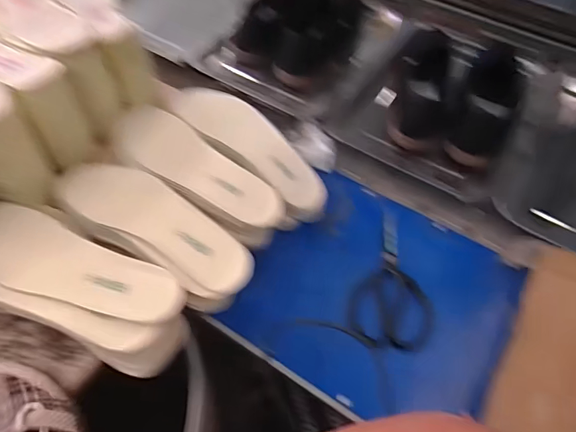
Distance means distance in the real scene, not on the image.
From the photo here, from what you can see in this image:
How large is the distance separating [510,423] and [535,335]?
113mm

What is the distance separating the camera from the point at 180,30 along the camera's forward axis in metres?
0.83

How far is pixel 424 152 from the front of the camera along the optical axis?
0.64 metres

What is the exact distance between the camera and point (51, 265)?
45.6cm

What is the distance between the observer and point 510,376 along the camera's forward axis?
48.9 cm

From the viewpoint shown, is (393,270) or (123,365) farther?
(393,270)

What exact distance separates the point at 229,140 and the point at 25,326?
1.136ft

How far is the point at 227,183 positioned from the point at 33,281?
243 millimetres

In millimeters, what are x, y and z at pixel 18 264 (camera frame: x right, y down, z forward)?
(-287, 52, 454)

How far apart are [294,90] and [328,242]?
0.27 meters

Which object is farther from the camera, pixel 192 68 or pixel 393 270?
pixel 192 68

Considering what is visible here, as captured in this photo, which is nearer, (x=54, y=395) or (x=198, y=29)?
(x=54, y=395)

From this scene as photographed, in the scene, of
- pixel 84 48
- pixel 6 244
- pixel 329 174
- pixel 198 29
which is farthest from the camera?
pixel 198 29

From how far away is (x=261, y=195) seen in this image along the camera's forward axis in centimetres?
54.6

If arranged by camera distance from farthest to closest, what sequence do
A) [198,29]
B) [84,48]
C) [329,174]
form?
[198,29]
[329,174]
[84,48]

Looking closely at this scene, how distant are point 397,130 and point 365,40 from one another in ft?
0.64

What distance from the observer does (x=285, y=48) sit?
676mm

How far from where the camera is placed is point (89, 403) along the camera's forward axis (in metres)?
0.76

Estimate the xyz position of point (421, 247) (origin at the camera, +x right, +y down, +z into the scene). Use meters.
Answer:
(0.185, 0.044, 0.590)

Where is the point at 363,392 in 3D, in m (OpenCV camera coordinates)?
(0.089, 0.206, 0.498)

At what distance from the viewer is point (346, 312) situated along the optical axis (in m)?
0.55

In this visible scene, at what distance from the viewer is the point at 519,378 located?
19.01 inches

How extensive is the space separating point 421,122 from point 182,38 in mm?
491
